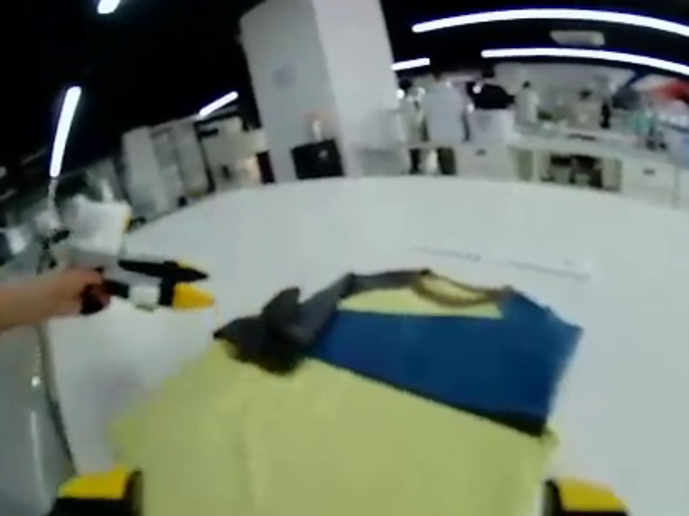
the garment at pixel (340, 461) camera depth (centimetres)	21.7
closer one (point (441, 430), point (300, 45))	point (441, 430)
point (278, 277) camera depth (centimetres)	51.9
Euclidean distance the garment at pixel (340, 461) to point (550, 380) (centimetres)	17.6
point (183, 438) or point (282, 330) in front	point (183, 438)
